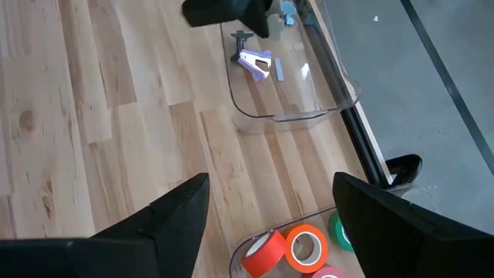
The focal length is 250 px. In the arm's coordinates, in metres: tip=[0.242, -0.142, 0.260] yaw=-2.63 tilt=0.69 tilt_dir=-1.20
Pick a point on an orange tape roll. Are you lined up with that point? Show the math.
Orange tape roll: at (265, 253)
Where the gripper would land if it went straight down: (236, 209)
Gap right in the picture ≈ 0.032 m
Gap up in the picture ≈ -0.053 m
Picture right, in the arm's axes = (cos(yaw), sin(yaw)) = (cos(-2.63), sin(-2.63)) = (-0.872, -0.490)
Picture up, in the arm's axes = (-sin(yaw), cos(yaw)) = (0.490, -0.872)
Move = gap right * picture right + gap up * picture up = 0.032 * (-0.872, -0.490) + (-0.053) * (0.490, -0.872) = (-0.054, 0.031) m
New position = tip + move = (0.242, -0.142) + (-0.054, 0.031) = (0.188, -0.111) m
Distance to move = sqrt((-0.054)^2 + 0.031^2) = 0.062 m
Lined up (within 0.02 m)? 0.062 >= 0.02, so no
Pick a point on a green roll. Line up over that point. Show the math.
Green roll: at (338, 236)
Where the gripper would land if it went straight down: (236, 209)
Gap right in the picture ≈ 0.143 m
Gap up in the picture ≈ -0.037 m
Picture right, in the arm's axes = (cos(yaw), sin(yaw)) = (cos(-2.63), sin(-2.63)) = (-0.872, -0.490)
Picture up, in the arm's axes = (-sin(yaw), cos(yaw)) = (0.490, -0.872)
Move = gap right * picture right + gap up * picture up = 0.143 * (-0.872, -0.490) + (-0.037) * (0.490, -0.872) = (-0.143, -0.038) m
New position = tip + move = (0.242, -0.142) + (-0.143, -0.038) = (0.099, -0.180) m
Distance to move = sqrt((-0.143)^2 + (-0.038)^2) = 0.148 m
Lined up before the move (within 0.02 m)? 0.148 >= 0.02, so no
